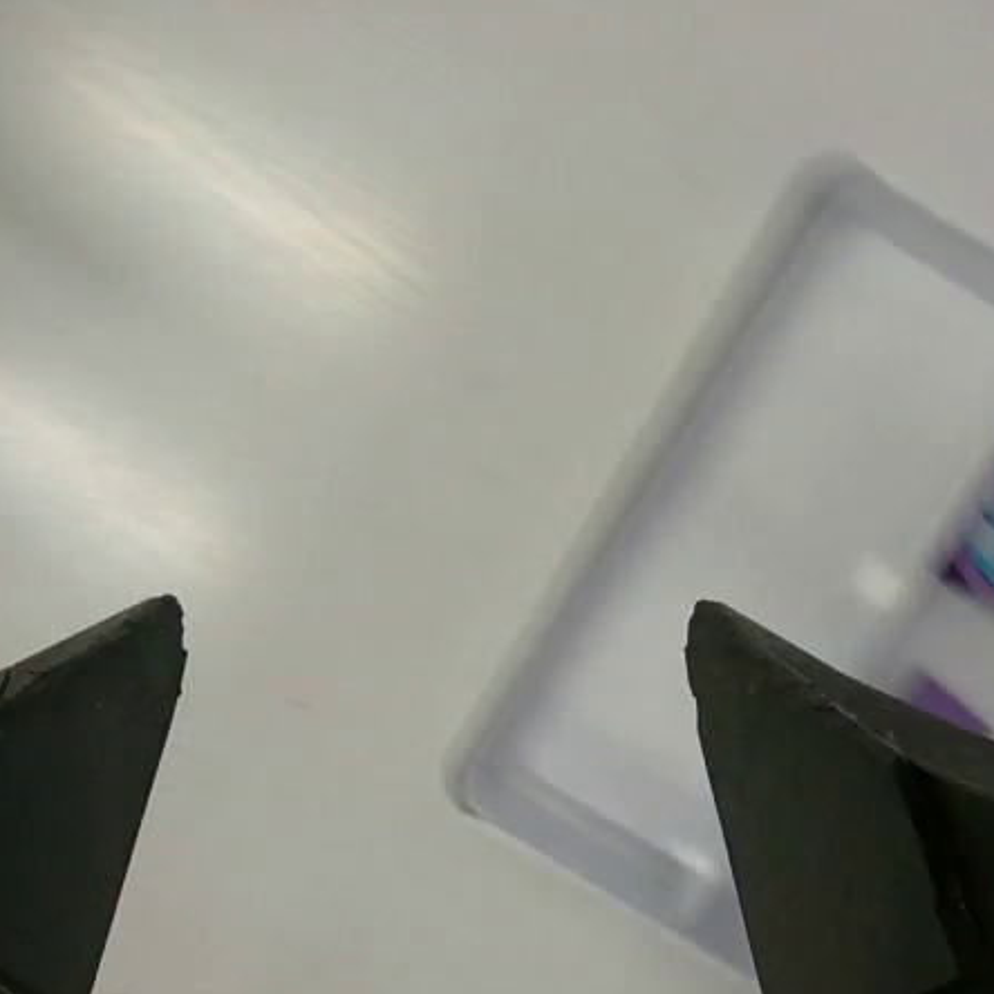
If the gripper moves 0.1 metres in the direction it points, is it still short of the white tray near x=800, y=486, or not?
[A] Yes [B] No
A

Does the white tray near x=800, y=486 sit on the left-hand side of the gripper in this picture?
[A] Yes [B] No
B

